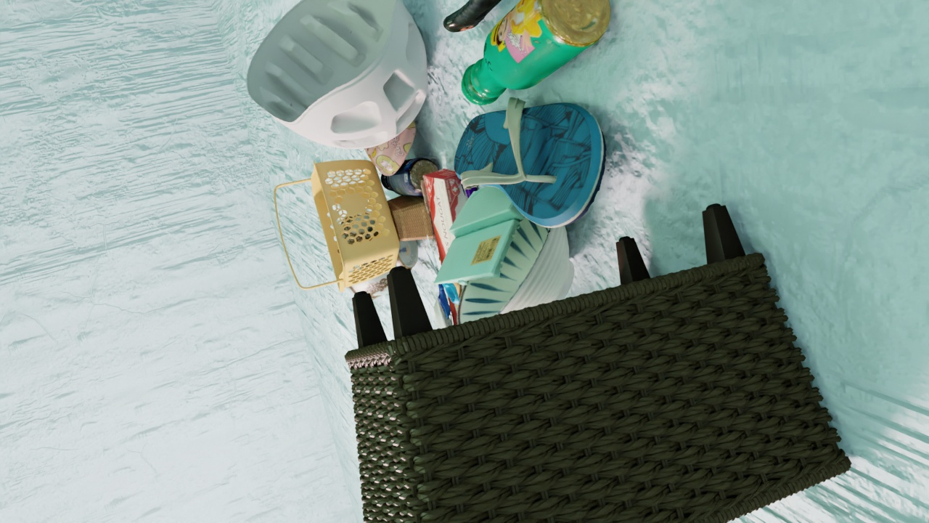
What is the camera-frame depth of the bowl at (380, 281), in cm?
116.3
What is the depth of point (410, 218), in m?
1.03
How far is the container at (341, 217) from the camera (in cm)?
104.2
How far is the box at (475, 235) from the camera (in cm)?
77.8
